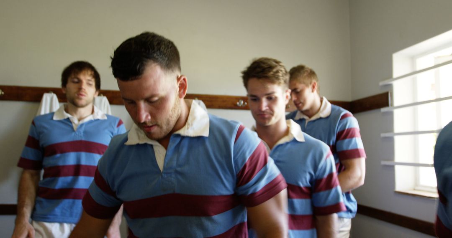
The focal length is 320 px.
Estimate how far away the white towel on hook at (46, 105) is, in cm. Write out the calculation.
Edge pixels: (39, 106), (59, 106)
True span ≈ 15.3 cm
Span in pixels = 59 - 39 = 20 px
Depth = focal length × true span / span in pixels = 320 × 15.3 / 20 = 244.8 cm
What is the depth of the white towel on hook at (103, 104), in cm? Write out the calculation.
Edge pixels: (104, 95), (104, 113)
True span ≈ 13.6 cm
Span in pixels = 113 - 95 = 18 px
Depth = focal length × true span / span in pixels = 320 × 13.6 / 18 = 241.8 cm
